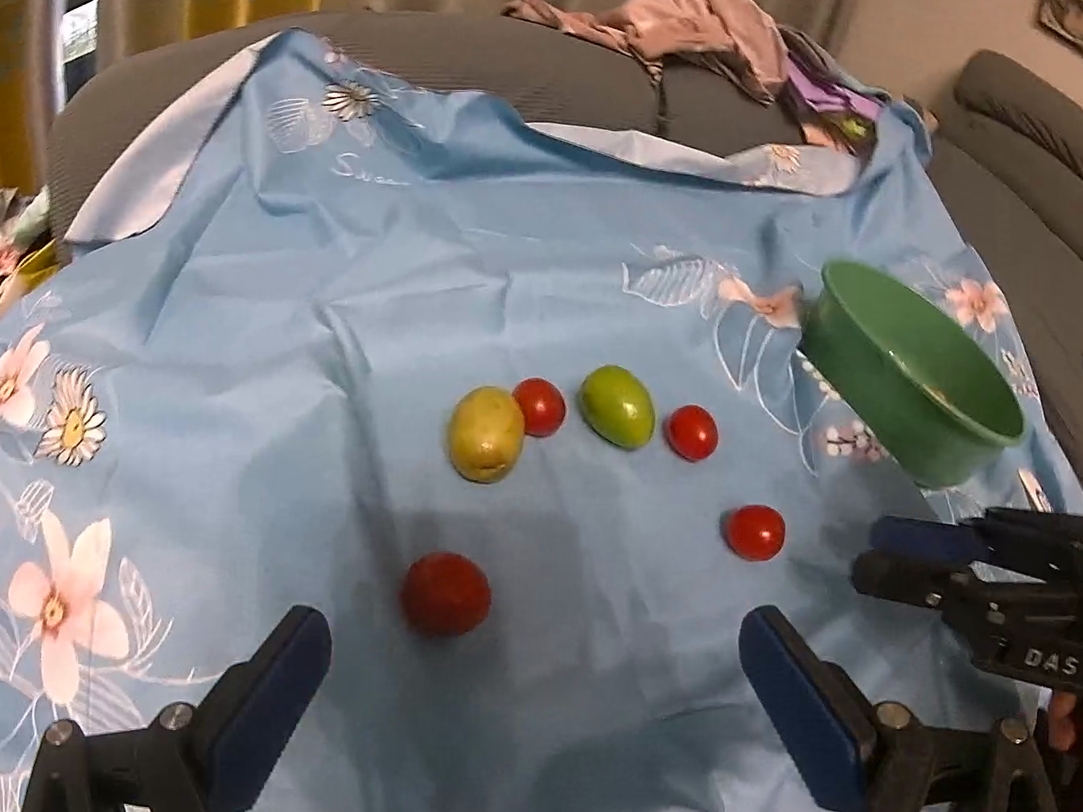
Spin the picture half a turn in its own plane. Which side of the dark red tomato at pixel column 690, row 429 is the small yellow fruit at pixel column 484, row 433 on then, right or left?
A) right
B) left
A)
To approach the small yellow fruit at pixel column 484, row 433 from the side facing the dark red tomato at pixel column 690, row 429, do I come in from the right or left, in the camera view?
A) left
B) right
B)
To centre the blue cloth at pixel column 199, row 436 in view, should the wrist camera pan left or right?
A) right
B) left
B)
